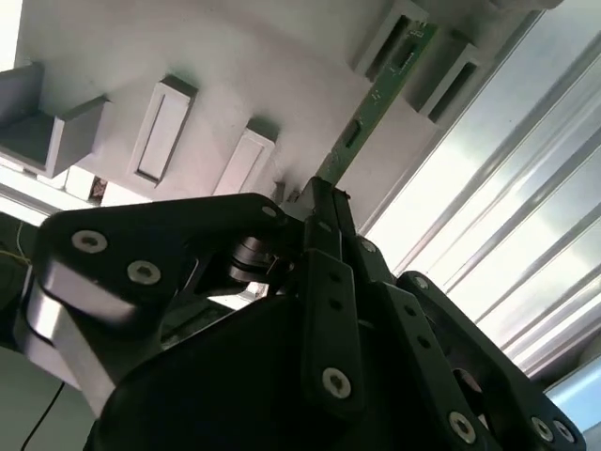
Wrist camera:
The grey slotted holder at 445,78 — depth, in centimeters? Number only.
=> 16.5
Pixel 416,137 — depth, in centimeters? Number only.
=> 20.3
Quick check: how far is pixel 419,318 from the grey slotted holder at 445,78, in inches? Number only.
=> 4.7
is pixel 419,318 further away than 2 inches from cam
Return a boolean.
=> true
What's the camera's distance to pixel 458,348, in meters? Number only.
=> 0.105
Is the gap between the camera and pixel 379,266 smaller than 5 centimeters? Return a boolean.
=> false
